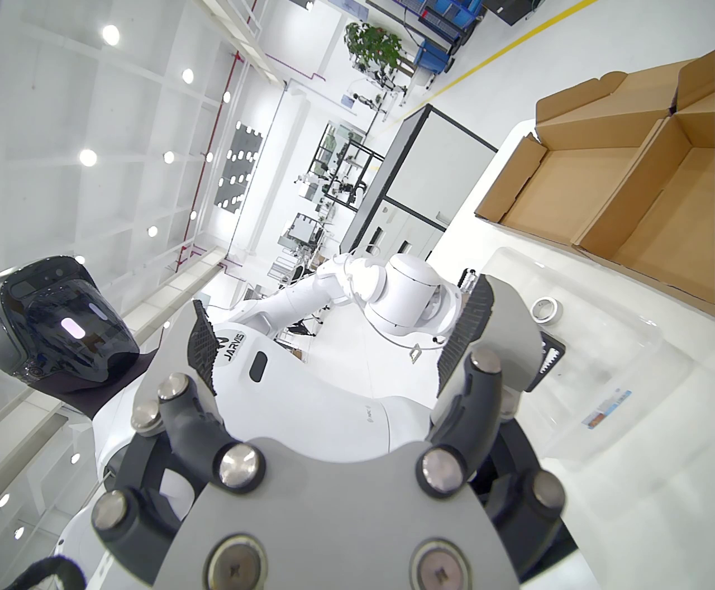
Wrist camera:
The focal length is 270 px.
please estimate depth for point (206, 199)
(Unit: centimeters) That's 563 cm.
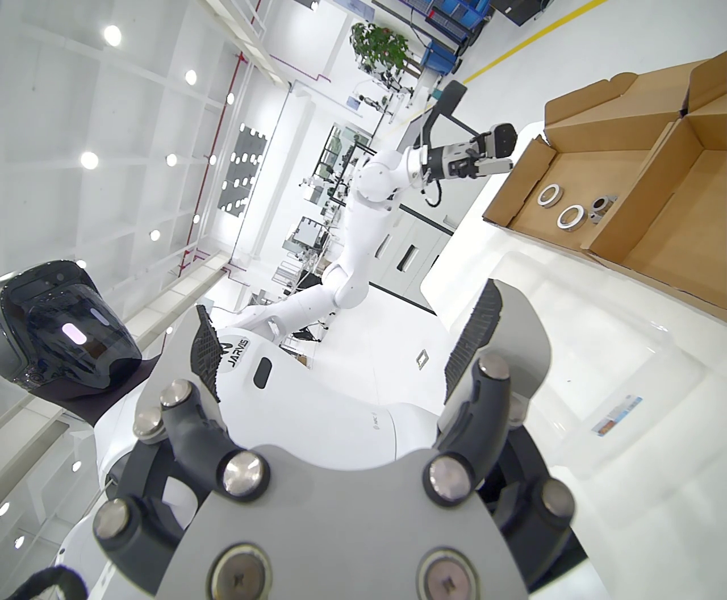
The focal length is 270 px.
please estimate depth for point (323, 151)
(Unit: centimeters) That's 540 cm.
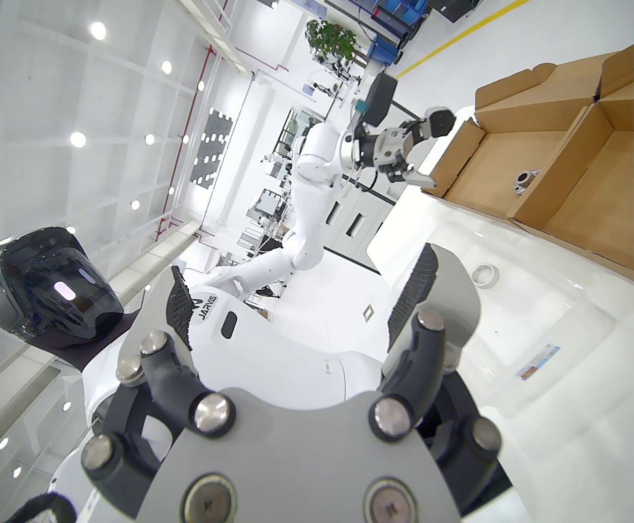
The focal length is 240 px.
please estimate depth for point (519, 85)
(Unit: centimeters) That's 56 cm.
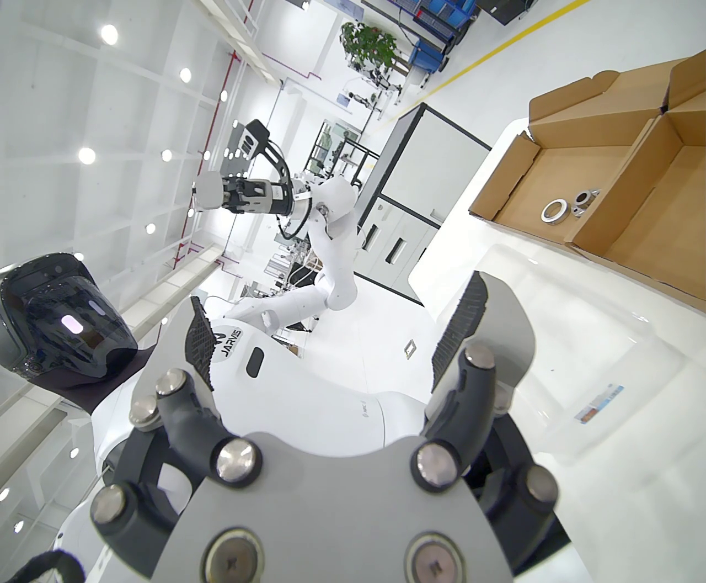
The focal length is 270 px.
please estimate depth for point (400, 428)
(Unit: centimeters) That's 47 cm.
